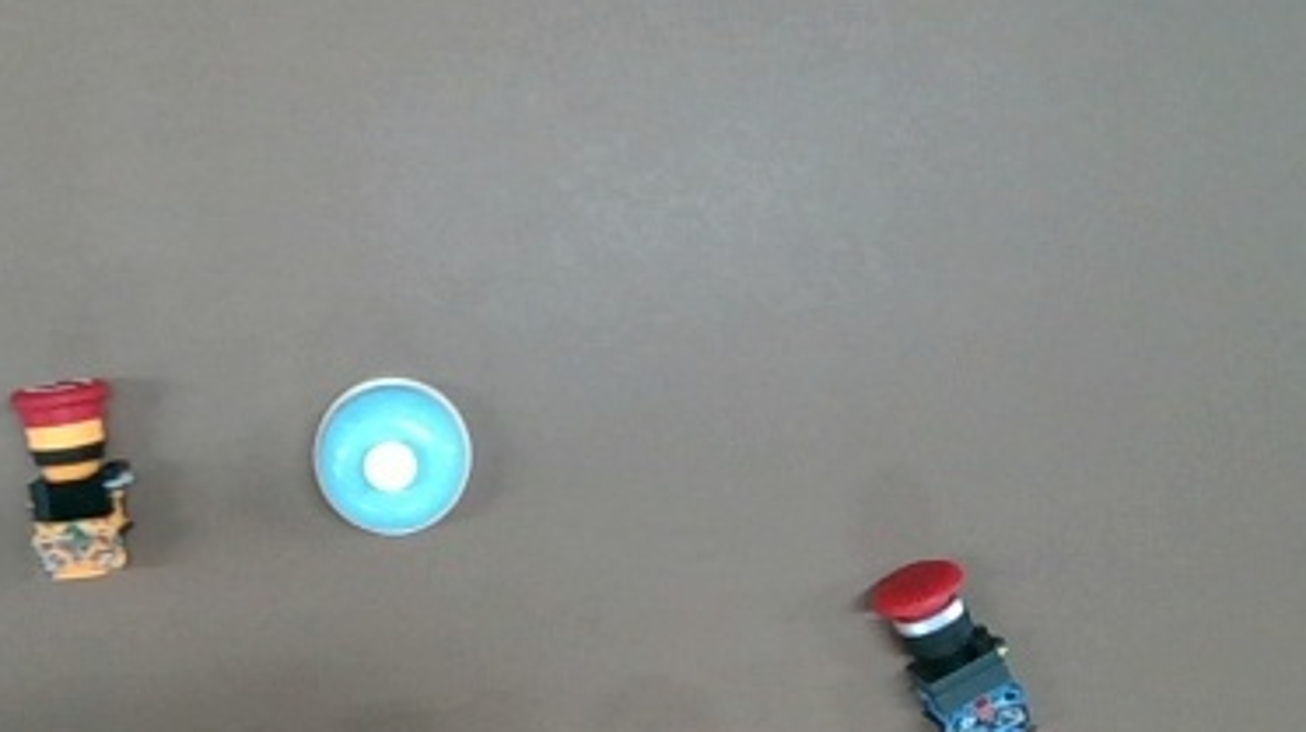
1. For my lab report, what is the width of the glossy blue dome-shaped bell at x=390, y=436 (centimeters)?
Around 6.1 cm
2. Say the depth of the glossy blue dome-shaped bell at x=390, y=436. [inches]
Around 20.7 in
